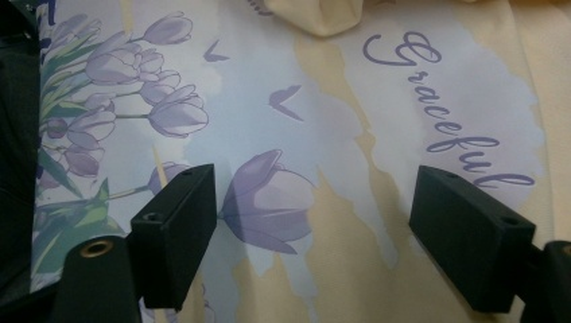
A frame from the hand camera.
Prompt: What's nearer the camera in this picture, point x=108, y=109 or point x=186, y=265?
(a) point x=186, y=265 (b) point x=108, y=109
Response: a

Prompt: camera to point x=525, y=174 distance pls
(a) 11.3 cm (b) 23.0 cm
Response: a

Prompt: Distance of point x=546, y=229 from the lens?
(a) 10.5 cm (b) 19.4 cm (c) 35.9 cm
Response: a

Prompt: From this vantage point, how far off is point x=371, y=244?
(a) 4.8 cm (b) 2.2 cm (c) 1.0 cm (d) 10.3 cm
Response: d

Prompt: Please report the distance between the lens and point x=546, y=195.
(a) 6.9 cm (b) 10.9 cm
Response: b

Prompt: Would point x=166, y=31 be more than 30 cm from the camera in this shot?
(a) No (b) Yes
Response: a

